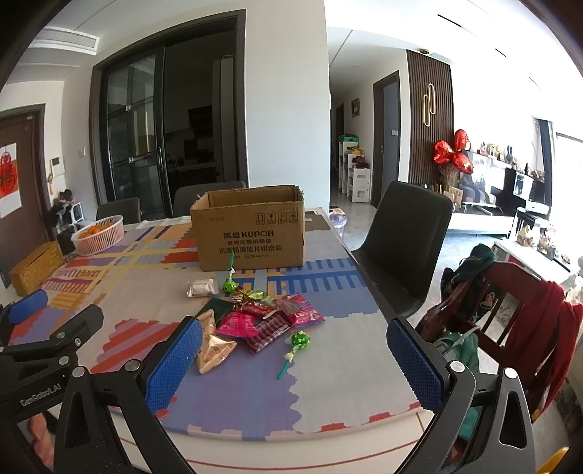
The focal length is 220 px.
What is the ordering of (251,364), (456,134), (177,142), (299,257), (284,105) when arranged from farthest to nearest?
(177,142) → (456,134) → (284,105) → (299,257) → (251,364)

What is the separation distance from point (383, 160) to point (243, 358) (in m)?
3.77

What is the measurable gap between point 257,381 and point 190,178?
3.80 metres

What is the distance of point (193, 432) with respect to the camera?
17.0cm

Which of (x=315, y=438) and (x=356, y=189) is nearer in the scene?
(x=315, y=438)

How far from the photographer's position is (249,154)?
1.46 metres

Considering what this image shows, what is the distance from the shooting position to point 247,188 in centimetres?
54.1

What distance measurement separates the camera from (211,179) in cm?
333.6

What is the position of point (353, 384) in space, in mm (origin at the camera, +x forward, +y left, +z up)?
(236, -72, -165)

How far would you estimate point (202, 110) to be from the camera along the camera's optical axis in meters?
2.94

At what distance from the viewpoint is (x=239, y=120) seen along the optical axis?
1.34 meters

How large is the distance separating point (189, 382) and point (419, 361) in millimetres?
282

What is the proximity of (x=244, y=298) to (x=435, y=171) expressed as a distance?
281.4 centimetres

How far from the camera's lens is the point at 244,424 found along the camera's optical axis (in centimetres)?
18.9

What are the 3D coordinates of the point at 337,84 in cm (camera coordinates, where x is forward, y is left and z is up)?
(348.2, -83.3, 327.2)

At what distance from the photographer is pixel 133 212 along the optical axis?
0.89 metres

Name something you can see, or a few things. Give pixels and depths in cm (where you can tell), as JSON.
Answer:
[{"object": "open-topped cardboard box", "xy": [251, 232], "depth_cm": 44.1}, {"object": "green lollipop", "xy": [230, 283], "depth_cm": 40.8}, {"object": "tan packet", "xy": [211, 346], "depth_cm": 26.2}, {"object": "white packet", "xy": [200, 288], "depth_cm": 39.0}, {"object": "woven tissue box", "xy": [35, 268]}]

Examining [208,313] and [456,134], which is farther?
[456,134]
